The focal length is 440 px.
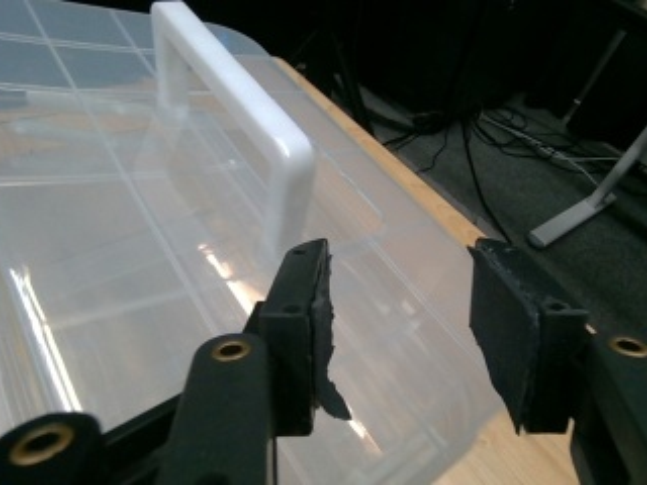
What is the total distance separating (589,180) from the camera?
1651 mm

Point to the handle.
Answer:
(241, 112)

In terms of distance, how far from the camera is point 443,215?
486mm

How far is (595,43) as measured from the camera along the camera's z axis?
1.651 metres

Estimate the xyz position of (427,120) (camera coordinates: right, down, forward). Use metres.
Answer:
(0.403, -0.470, 1.659)

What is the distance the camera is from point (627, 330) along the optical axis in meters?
1.225

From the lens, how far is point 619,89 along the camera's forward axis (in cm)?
165.6

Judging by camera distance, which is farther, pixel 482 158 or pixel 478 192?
pixel 482 158

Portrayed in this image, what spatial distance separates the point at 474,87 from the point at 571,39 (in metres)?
0.503

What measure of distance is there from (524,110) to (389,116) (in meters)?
0.684

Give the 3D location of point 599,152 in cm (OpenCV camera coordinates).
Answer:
(118.1, -38.6, 176.9)

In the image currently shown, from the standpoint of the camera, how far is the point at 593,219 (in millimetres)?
1516

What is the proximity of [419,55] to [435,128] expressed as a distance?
282 mm

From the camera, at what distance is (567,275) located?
1.331 meters

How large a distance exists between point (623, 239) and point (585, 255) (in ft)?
0.706

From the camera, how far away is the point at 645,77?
156.9 cm

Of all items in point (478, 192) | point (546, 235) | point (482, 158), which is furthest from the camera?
point (482, 158)

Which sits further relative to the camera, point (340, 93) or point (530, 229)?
point (340, 93)
